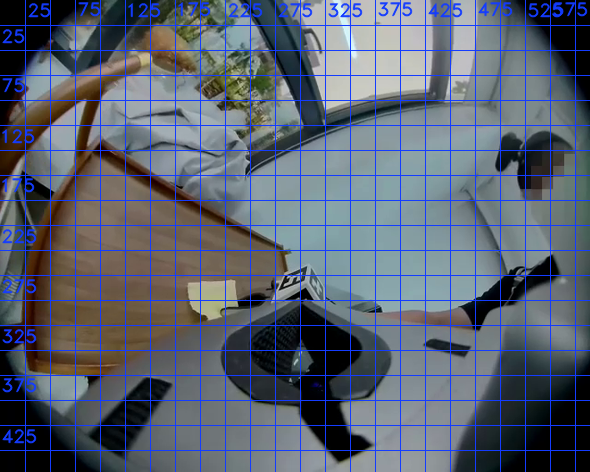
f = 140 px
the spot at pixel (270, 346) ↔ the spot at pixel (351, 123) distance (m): 0.80
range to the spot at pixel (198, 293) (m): 0.21
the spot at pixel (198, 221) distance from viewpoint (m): 0.26
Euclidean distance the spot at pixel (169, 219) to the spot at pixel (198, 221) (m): 0.06
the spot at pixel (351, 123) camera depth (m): 0.53
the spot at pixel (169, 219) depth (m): 0.20
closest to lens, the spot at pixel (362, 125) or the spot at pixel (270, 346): spot at pixel (270, 346)
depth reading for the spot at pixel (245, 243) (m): 0.40
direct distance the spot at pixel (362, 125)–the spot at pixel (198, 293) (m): 0.87
